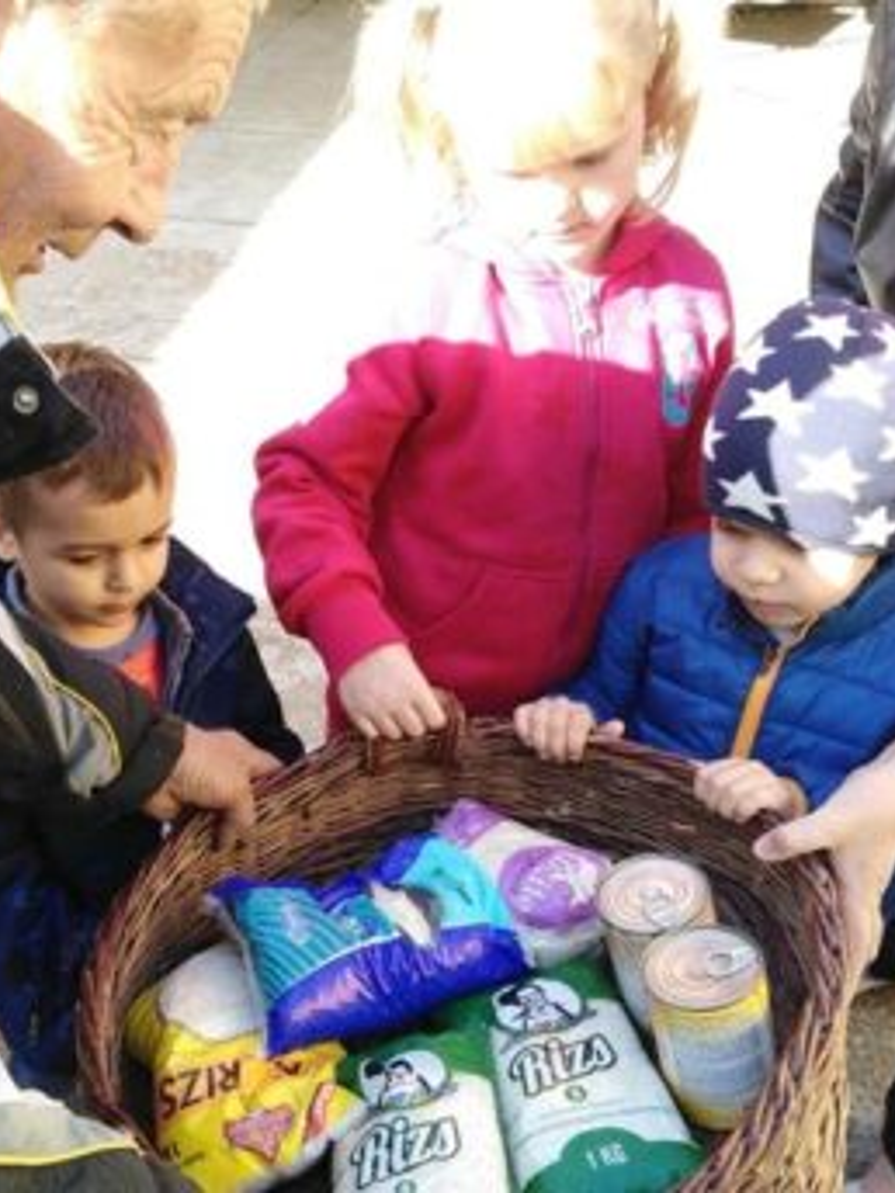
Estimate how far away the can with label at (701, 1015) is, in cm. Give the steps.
Opposite edges: (701, 927), (725, 1131)
Physical size ~ 18.3 cm
Apparent size = sqrt((725 - 701)**2 + (1131 - 927)**2) = 205 px
Focal length ~ 1770 px
Distance from the camera = focal length * physical size / apparent size = 1770 * 18.3 / 205 = 158.0 cm
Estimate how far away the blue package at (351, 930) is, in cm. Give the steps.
Opposite edges: (251, 976), (498, 890)
Physical size ~ 25.6 cm
Apparent size = sqrt((498 - 251)**2 + (976 - 890)**2) = 262 px
Distance from the camera = focal length * physical size / apparent size = 1770 * 25.6 / 262 = 172.9 cm
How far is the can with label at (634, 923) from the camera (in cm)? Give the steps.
Opposite edges: (645, 854), (645, 1025)
Physical size ~ 16.6 cm
Apparent size = 1025 - 854 = 171 px
Distance from the camera = focal length * physical size / apparent size = 1770 * 16.6 / 171 = 171.8 cm
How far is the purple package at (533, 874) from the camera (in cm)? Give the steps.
Opposite edges: (462, 799), (576, 956)
Physical size ~ 19.8 cm
Apparent size = sqrt((576 - 462)**2 + (956 - 799)**2) = 194 px
Distance from the camera = focal length * physical size / apparent size = 1770 * 19.8 / 194 = 180.6 cm
